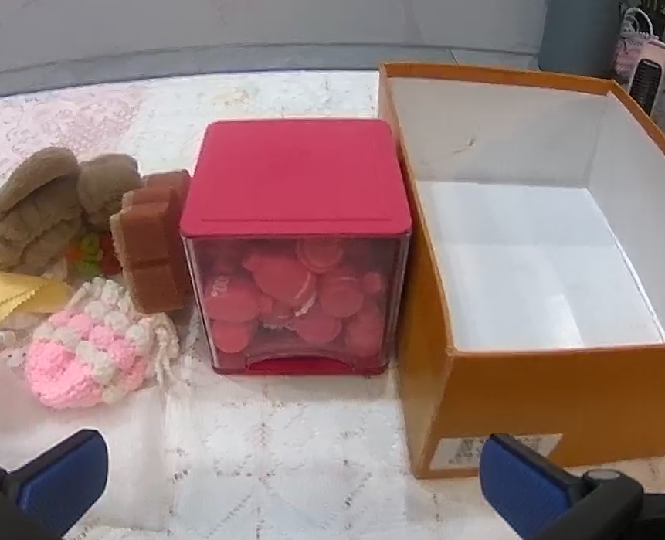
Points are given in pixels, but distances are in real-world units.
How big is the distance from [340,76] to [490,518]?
0.535m

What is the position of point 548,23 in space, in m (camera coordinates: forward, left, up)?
(1.601, -0.675, 0.767)

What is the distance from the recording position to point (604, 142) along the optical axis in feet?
1.532

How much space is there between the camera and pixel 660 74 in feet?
4.353

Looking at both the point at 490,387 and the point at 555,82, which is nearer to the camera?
the point at 490,387

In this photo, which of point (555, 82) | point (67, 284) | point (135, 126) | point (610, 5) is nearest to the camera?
point (67, 284)

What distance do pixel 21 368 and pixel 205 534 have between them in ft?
0.586

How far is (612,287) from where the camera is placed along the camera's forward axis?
0.418 metres

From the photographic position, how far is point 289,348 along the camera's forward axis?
34.5 cm

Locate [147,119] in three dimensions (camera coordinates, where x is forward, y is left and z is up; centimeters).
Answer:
(59.7, 20.0, 16.6)

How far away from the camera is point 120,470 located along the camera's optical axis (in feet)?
1.000

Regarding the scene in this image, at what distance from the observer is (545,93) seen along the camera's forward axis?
17.79 inches

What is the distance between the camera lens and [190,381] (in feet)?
1.158

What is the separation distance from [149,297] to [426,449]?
18.2cm

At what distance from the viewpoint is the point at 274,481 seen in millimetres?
306

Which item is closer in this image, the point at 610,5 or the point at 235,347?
the point at 235,347

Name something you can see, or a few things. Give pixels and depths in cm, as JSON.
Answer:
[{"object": "brown sponge block", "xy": [155, 242], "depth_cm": 32.4}, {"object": "red box", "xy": [298, 181], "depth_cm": 31.1}, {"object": "brown plush", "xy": [43, 219], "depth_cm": 34.9}, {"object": "orange box", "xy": [576, 389], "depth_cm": 25.0}]

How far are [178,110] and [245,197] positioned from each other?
1.186 ft
